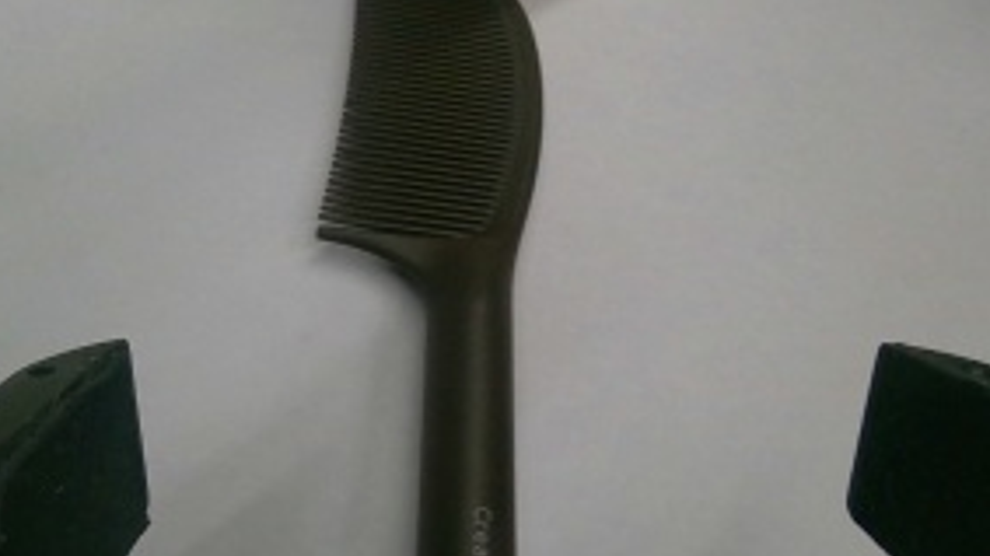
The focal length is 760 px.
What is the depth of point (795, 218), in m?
0.22
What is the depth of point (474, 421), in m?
0.15
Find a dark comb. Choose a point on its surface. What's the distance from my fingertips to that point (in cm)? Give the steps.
Where the fingertips would meet: pixel (484, 374), depth ≈ 11.2 cm
Dark comb: pixel (439, 131), depth ≈ 18.9 cm
Ahead = object depth − fingertip depth = 18.9 − 11.2 = 7.7 cm
Right of the fingertips ≈ -0.4 cm
Down from the fingertips ≈ -5.9 cm
Straight-line distance = √(ahead² + right² + down²) = √(7.7² + (-0.4)² + (-5.9)²) = 9.7 cm
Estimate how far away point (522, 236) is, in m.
0.19
